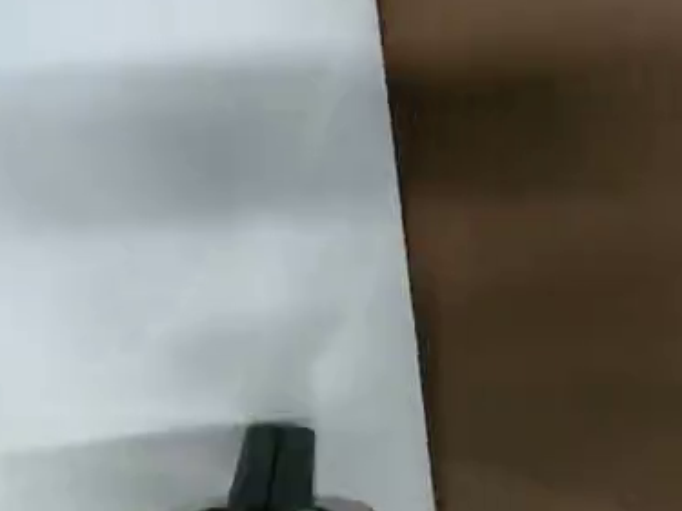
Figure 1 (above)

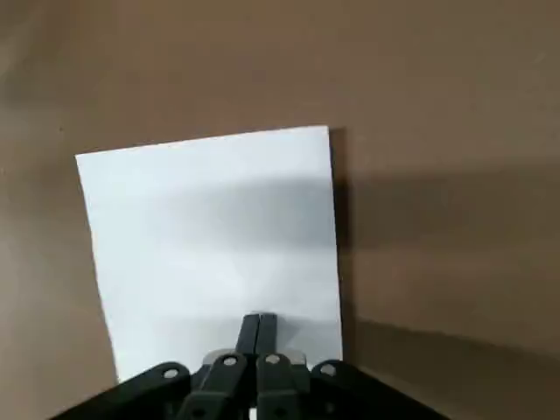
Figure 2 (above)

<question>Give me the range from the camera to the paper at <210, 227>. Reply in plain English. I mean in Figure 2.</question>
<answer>From the lens, the paper at <210, 227> is about 16.9 cm away.</answer>
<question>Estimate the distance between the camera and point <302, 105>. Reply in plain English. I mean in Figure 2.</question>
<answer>The depth at point <302, 105> is 14.4 cm.</answer>
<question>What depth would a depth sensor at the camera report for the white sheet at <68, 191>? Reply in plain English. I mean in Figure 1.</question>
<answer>From where the picture was taken, the white sheet at <68, 191> is about 14.2 cm away.</answer>
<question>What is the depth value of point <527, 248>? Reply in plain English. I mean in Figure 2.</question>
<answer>Relative to the camera, point <527, 248> sits at a depth of 10.7 cm.</answer>
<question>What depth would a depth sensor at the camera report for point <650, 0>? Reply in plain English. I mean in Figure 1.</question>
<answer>The estimated depth of point <650, 0> from the camera is 12.0 cm.</answer>
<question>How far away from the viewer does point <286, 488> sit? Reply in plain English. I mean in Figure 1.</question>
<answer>From the look of it, point <286, 488> is 12.5 cm from the camera.</answer>
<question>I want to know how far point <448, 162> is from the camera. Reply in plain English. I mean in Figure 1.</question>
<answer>Seen from the camera, point <448, 162> lies at a depth of 15.0 cm.</answer>
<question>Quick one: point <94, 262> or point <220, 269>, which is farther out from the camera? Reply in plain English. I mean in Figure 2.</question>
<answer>Of point <220, 269> and point <94, 262>, the camera is farther from point <94, 262>.</answer>
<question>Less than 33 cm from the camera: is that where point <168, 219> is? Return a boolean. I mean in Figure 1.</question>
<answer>True</answer>
